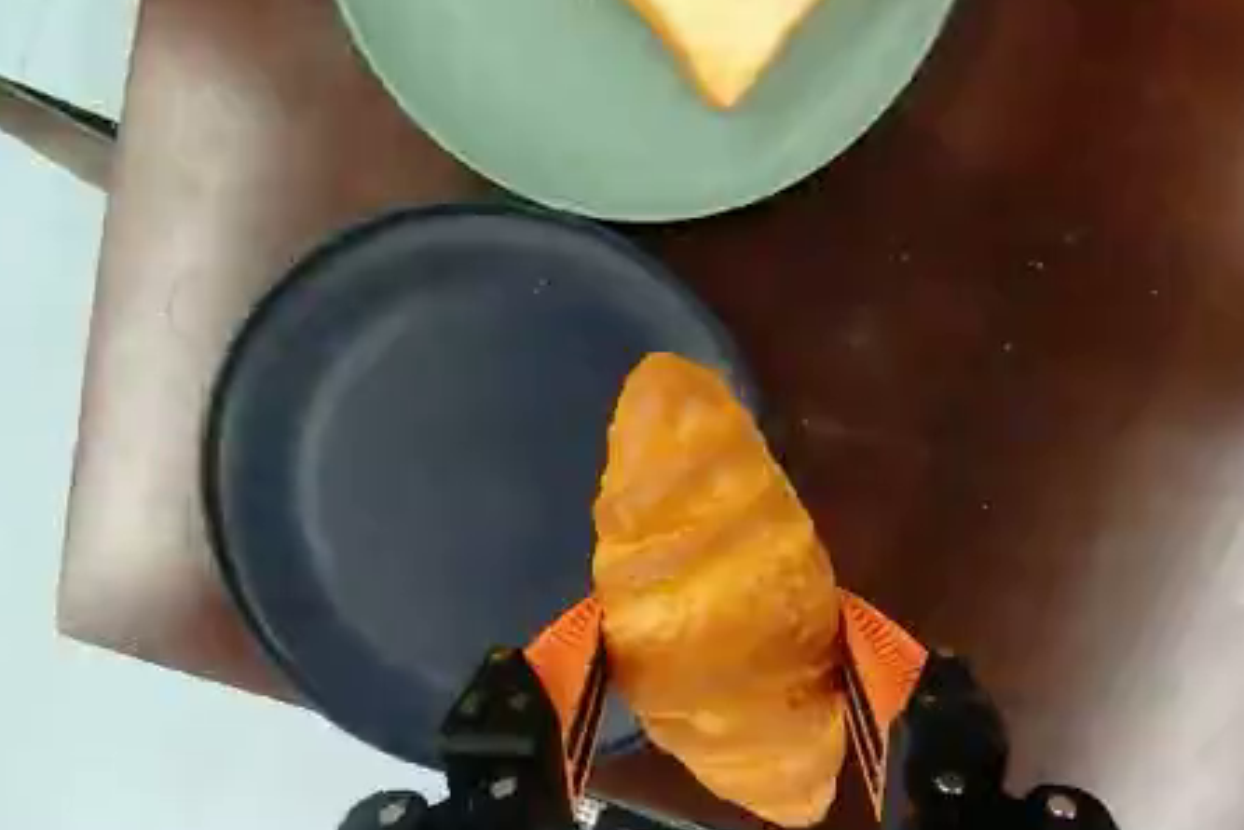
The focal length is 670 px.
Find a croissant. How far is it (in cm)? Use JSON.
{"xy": [711, 571], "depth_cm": 15.9}
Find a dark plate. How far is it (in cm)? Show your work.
Location: (412, 401)
Endpoints: (257, 632), (615, 235)
Size in the image = √((615 − 257)² + (632 − 235)²) = 535 px
Physical size ≈ 24.0 cm
Depth = focal length × physical size ÷ size in the image = 670 × 24.0 ÷ 535 = 30.1 cm
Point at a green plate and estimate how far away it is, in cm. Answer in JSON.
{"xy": [501, 40], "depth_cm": 26.1}
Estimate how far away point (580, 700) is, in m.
0.153
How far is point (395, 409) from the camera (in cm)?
29.6
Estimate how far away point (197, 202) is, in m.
0.291
